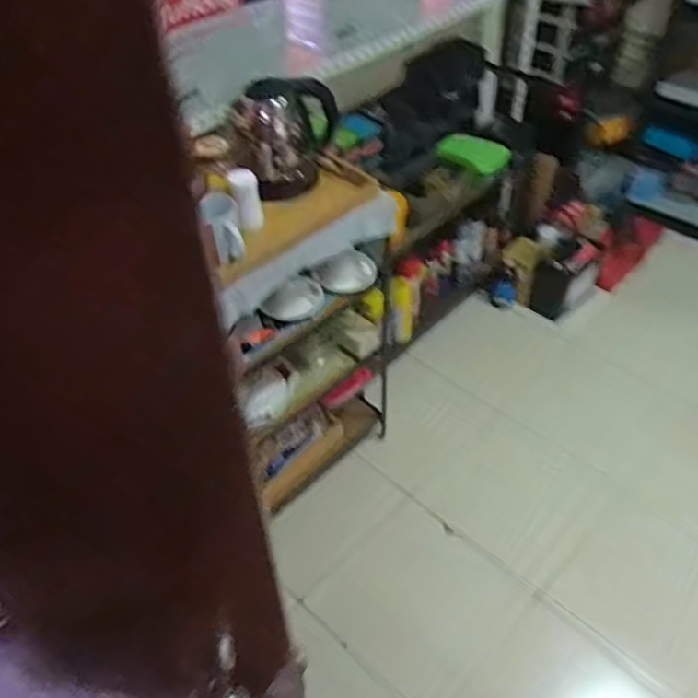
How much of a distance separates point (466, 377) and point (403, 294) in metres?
0.33

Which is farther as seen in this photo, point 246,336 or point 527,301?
point 527,301

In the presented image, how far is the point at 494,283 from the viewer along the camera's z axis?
206.8cm

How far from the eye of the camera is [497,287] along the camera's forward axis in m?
2.07

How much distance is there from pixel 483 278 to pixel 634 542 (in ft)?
2.85

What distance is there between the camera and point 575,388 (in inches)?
76.13

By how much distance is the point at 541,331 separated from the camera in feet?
6.70

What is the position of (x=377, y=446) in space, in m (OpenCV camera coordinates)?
(0.074, 0.257, 1.745)

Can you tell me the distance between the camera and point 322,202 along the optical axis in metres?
1.27

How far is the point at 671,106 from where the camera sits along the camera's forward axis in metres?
2.21

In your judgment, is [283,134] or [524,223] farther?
[524,223]

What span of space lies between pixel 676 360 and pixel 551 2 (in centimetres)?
107.5

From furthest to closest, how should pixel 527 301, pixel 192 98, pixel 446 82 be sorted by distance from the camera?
pixel 527 301
pixel 446 82
pixel 192 98

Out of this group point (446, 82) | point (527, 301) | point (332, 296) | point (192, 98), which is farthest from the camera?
point (527, 301)

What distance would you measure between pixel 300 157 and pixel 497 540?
3.295ft

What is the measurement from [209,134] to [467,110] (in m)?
0.97

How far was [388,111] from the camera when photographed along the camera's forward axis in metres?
1.75

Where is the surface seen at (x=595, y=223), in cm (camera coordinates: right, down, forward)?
(83.2, -42.5, 222.8)

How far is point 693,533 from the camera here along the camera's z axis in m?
1.71

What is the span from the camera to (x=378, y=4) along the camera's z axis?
4.743ft

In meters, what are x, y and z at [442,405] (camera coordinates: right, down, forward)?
(0.266, 0.161, 1.880)

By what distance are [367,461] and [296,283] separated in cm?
61.6

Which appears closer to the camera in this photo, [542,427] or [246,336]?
[246,336]
